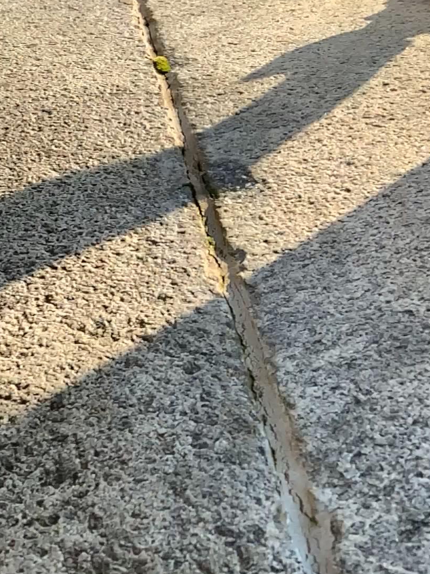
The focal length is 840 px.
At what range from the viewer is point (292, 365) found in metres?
0.50

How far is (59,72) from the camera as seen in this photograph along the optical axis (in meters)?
0.97

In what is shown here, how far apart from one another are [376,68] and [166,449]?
60 centimetres

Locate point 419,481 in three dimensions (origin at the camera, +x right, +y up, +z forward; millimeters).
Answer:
(102, -97, 417)

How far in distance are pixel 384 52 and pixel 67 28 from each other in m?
0.45

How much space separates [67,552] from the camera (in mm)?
391

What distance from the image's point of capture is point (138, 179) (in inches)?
28.0

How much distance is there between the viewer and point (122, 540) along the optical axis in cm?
39

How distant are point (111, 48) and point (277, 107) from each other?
1.06 ft

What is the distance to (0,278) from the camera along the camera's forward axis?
593 mm

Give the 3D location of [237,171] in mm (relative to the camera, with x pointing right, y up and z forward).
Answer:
(19, 98, 717)

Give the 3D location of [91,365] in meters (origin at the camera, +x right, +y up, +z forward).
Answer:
(-0.07, -0.05, 0.50)

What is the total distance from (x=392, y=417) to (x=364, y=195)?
259 millimetres

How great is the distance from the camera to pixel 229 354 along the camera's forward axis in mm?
511

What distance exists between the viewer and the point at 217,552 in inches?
15.2

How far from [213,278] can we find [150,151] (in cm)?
22

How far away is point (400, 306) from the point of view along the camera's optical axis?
540mm
